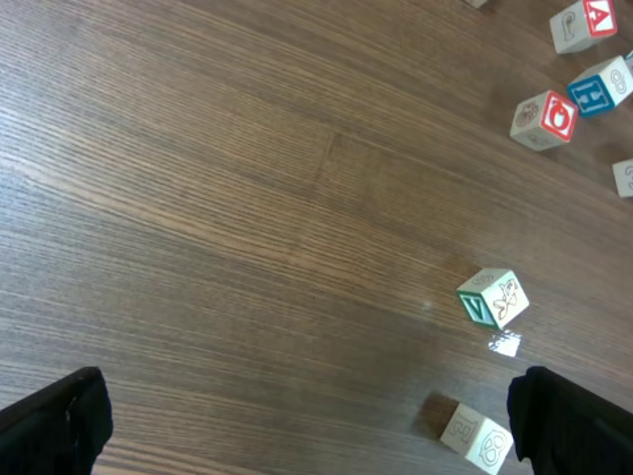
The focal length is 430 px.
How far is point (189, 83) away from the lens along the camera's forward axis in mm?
263

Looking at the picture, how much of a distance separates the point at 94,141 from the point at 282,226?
0.120 meters

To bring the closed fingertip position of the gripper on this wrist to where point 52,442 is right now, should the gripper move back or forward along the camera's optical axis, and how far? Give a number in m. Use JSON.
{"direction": "back", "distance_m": 0.018}

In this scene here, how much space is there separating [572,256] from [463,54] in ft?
0.603

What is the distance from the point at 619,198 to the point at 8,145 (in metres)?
0.449

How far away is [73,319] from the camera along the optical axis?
0.777 ft

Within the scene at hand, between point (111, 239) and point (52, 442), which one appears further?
point (111, 239)

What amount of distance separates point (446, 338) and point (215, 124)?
0.215m

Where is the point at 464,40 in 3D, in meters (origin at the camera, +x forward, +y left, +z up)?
(0.325, -0.113, 0.150)

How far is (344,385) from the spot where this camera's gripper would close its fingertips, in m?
0.199

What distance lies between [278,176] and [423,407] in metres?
0.189

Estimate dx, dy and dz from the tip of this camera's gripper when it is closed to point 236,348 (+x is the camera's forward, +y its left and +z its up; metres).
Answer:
(0.168, 0.048, -0.035)

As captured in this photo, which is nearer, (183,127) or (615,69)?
(183,127)

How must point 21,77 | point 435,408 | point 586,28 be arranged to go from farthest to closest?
1. point 586,28
2. point 435,408
3. point 21,77

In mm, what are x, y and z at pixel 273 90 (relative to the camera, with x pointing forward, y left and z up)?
(278, 28, 96)

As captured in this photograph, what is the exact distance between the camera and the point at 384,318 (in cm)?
29.4

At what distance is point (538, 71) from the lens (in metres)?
0.345

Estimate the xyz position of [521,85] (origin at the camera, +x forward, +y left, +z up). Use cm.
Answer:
(33.9, -16.3, 12.1)

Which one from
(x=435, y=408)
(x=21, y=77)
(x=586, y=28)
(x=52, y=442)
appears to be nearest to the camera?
(x=52, y=442)

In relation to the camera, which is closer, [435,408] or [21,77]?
[21,77]

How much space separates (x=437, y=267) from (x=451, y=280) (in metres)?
0.016

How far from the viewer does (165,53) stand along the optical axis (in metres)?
0.259

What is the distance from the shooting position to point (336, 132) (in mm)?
290

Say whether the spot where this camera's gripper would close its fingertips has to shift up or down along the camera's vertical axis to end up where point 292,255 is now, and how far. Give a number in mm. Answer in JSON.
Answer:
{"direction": "up", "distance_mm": 23}

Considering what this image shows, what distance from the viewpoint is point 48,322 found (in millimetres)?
233

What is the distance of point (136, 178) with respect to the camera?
0.822ft

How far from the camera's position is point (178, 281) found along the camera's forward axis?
25.5 centimetres
